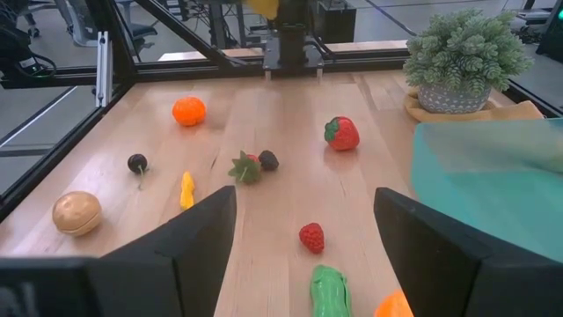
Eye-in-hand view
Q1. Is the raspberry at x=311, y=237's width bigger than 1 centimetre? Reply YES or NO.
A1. YES

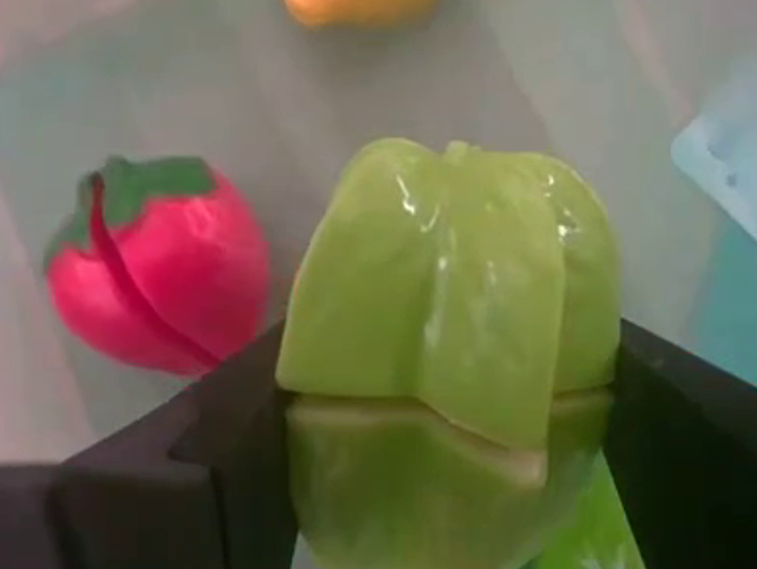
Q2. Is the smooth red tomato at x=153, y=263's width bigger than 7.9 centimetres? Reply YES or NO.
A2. NO

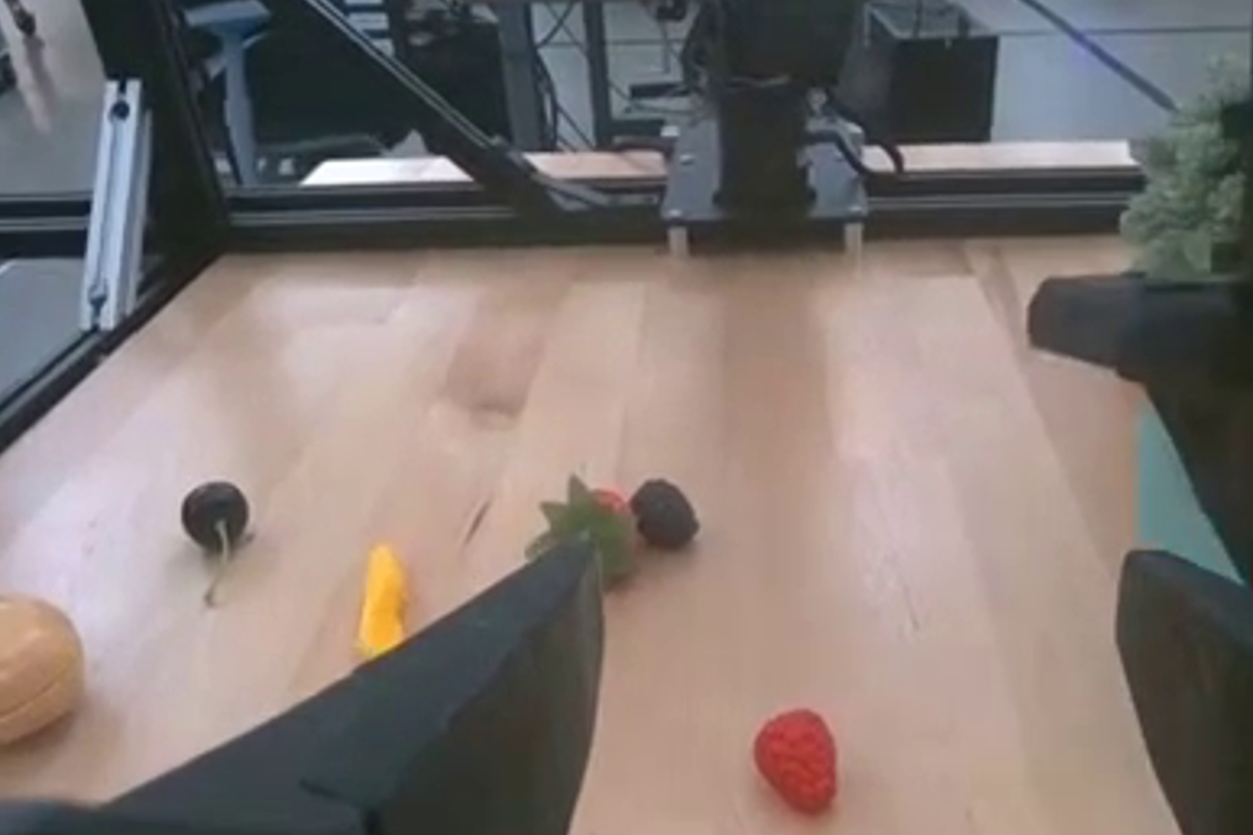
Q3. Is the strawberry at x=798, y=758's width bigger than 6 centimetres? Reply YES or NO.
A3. NO

